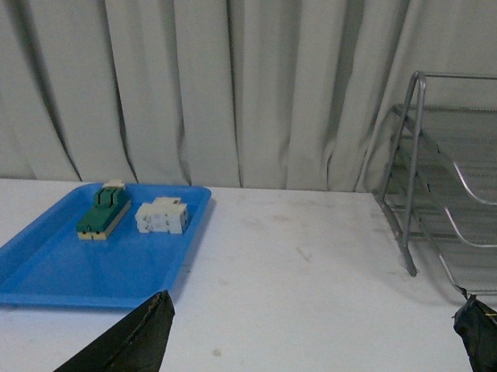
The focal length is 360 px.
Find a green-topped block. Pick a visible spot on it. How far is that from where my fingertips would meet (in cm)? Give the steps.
Where the fingertips would meet: at (311, 295), depth: about 10.2 cm
Green-topped block: at (104, 214), depth: about 59.1 cm
Forward = object depth - fingertip depth = 59.1 - 10.2 = 48.9 cm
Right of the fingertips: about -30.1 cm
Down from the fingertips: about -3.1 cm
Total distance = sqrt(forward^2 + right^2 + down^2) = sqrt(48.9^2 + (-30.1)^2 + (-3.1)^2) = 57.5 cm
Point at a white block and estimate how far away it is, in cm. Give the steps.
Location: (162, 217)
Edge pixels: (136, 214), (187, 216)
Apparent size = sqrt((187 - 136)^2 + (216 - 214)^2) = 51 px
Physical size: about 8.2 cm
Distance = focal length * physical size / apparent size = 360 * 8.2 / 51 = 57.9 cm
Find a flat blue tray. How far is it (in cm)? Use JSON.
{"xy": [47, 269], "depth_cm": 51.9}
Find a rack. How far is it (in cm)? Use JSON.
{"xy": [414, 179], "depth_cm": 52.5}
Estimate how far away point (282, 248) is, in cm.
58.1
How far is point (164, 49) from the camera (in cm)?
60.0
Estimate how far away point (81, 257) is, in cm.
54.5
